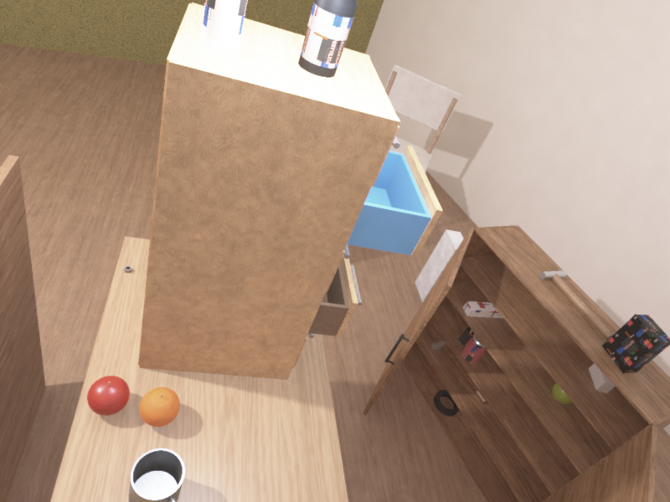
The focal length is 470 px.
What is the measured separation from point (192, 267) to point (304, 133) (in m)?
0.310

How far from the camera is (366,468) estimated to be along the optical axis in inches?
69.11

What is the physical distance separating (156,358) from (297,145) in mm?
553

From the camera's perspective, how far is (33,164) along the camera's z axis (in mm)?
2419

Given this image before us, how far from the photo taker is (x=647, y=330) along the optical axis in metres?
1.343

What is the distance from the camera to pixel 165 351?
94.2 cm

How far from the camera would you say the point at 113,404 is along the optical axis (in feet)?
2.771

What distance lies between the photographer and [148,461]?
79.4 centimetres

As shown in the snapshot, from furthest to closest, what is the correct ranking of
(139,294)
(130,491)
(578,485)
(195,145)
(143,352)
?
1. (578,485)
2. (139,294)
3. (143,352)
4. (130,491)
5. (195,145)

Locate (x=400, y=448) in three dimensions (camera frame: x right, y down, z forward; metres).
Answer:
(0.258, 0.776, 1.860)

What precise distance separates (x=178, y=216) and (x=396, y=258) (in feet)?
7.051

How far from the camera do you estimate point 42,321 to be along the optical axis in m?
1.787

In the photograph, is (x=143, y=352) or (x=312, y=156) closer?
(x=312, y=156)

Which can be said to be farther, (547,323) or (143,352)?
(547,323)

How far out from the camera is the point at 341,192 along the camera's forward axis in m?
0.735

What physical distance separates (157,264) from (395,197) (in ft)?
1.554

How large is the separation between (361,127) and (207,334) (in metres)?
0.509

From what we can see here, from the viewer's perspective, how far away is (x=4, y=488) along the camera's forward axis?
1.311 meters

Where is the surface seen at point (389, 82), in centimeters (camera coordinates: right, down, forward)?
(32.0, -98.5, 277.2)

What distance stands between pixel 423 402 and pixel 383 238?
143.3 centimetres

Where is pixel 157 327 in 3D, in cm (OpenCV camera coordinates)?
(-33.3, 14.4, 89.2)

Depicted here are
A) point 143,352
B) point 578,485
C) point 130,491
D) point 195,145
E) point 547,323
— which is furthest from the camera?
point 547,323

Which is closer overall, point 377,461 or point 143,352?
point 143,352
